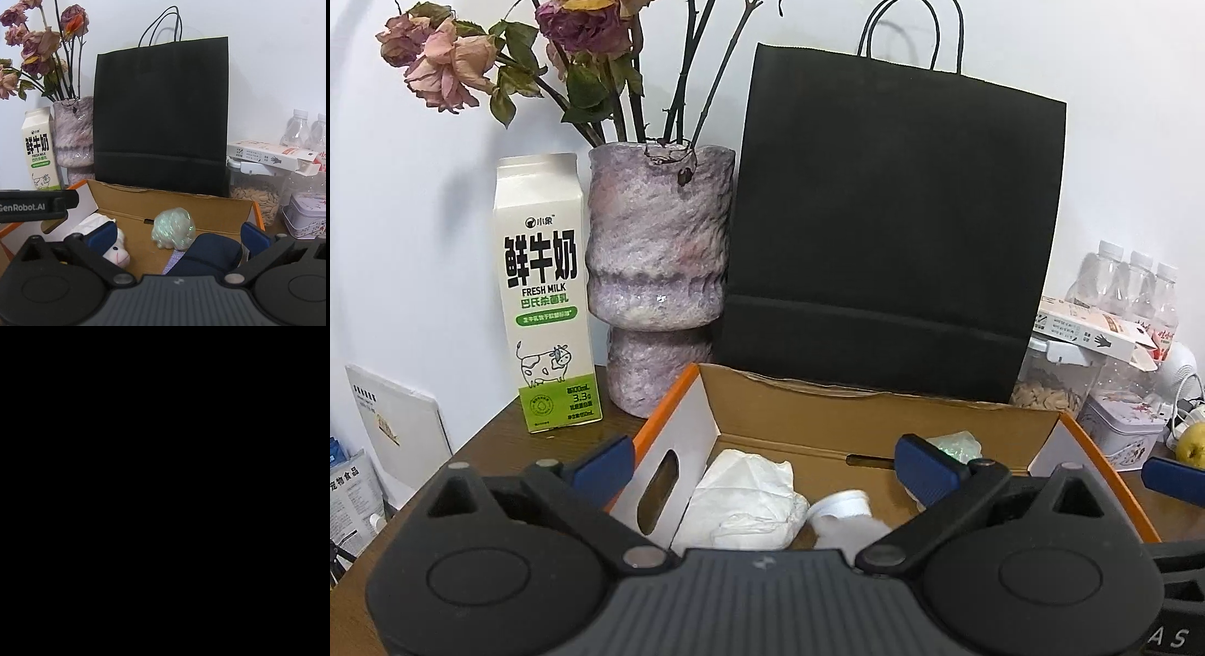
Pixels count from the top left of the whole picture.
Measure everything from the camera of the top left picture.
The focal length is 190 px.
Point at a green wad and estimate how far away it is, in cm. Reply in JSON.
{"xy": [174, 230], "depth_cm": 25.6}
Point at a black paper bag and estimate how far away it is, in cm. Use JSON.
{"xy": [161, 116], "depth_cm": 29.6}
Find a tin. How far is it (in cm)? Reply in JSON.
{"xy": [312, 219], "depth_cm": 26.6}
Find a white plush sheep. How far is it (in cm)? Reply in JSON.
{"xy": [118, 253], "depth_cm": 21.0}
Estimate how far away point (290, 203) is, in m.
0.32
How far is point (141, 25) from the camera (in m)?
0.34
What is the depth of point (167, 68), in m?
0.27
